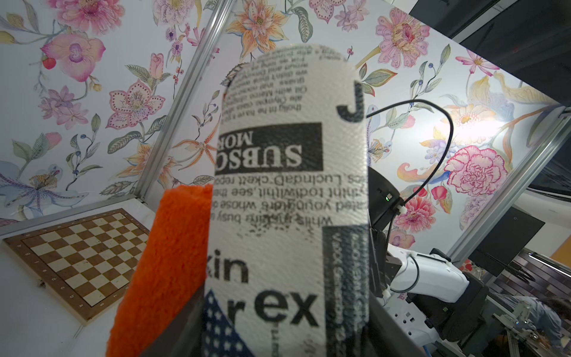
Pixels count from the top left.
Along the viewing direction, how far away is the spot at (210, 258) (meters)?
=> Approximately 0.067 meters.
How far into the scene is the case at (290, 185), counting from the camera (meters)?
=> Looks like 0.062 meters.
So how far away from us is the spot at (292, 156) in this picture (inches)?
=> Its depth is about 2.5 inches.
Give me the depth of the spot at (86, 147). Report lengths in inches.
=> It's about 21.1 inches away.
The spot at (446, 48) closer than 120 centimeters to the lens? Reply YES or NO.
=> YES
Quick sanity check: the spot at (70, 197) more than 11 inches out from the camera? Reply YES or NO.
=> YES
